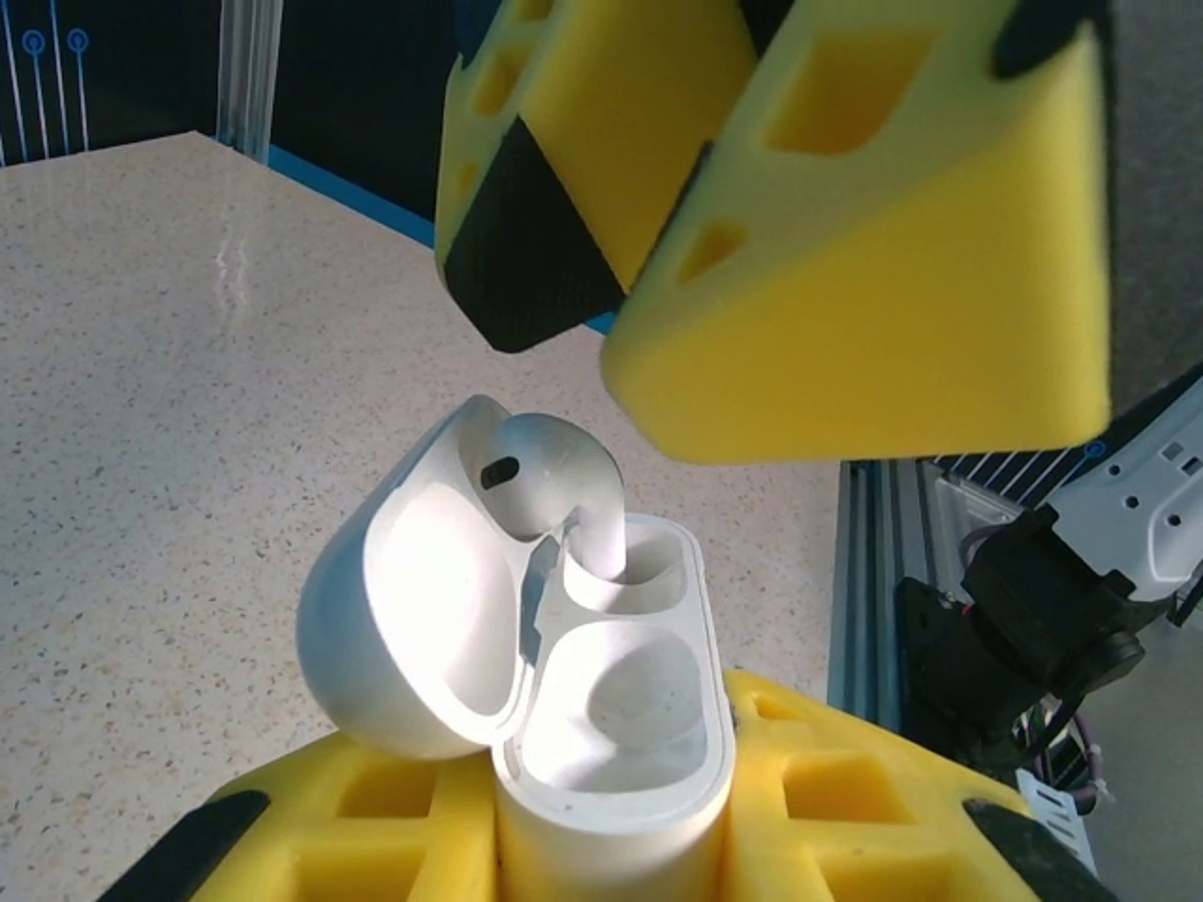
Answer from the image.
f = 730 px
From the earbud at (546, 474), in which camera directions and by how much does the charging case at (453, 637) lie? Left/right, up/down, forward/back please.
Answer: Left by 0.3 in, then down by 0.5 in, then back by 0.9 in
Is the earbud at (546, 474) over 1 in across?
A. No B. Yes
Answer: A. No
